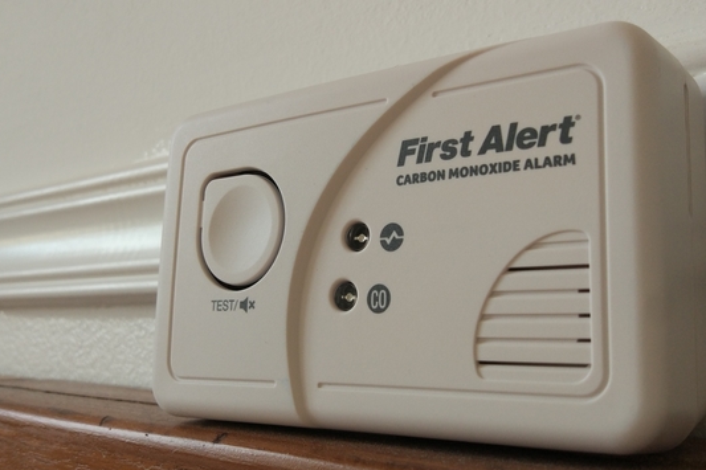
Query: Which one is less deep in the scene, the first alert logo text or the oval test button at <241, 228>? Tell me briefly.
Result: I'd say the first alert logo text.
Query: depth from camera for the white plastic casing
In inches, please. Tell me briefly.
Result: Somewhere near 8.3 inches.
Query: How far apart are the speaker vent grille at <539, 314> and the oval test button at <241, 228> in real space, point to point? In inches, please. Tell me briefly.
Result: Looks like 3.1 inches.
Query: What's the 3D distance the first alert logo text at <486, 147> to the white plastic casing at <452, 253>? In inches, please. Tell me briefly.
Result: approx 0.9 inches
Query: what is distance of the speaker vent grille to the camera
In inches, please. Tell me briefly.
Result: 7.9 inches or so.
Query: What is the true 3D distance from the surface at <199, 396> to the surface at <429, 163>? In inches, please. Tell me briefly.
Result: That's roughly 3.1 inches.
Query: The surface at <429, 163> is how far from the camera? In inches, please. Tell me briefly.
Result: 8.5 inches from the camera.
